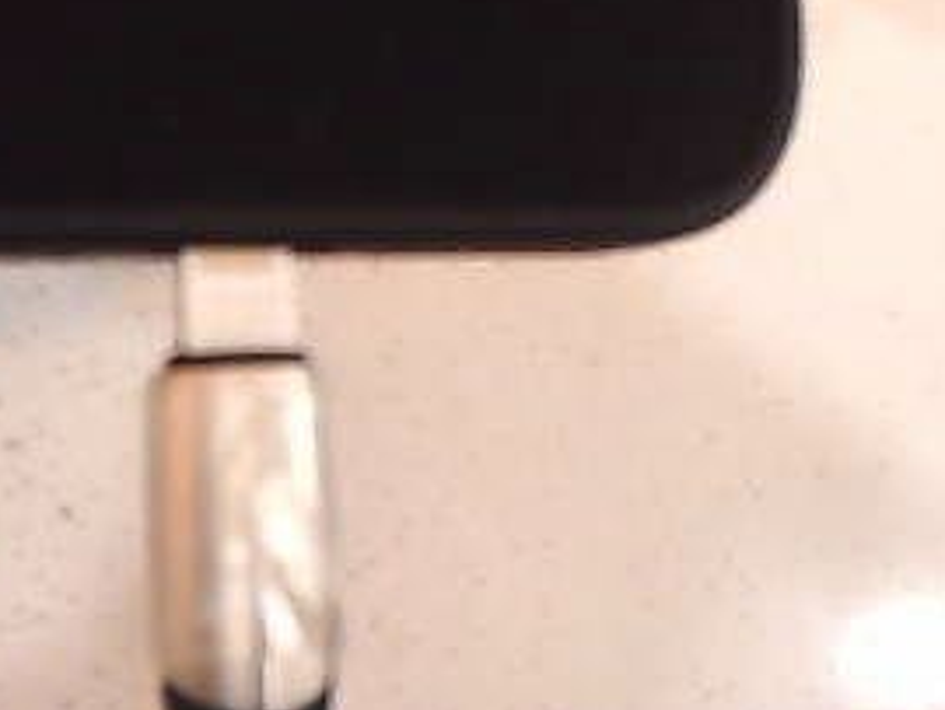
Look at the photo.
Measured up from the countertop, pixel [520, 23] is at 11.3 centimetres.
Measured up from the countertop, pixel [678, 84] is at 11.5 centimetres.
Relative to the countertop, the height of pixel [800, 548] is 0.0 centimetres.
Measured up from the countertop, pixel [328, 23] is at 10.9 centimetres.
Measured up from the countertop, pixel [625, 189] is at 11.1 centimetres.
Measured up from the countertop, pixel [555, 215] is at 11.0 centimetres.
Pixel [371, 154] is 10.7 centimetres above the countertop.
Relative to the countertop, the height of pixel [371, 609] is 0.0 centimetres.
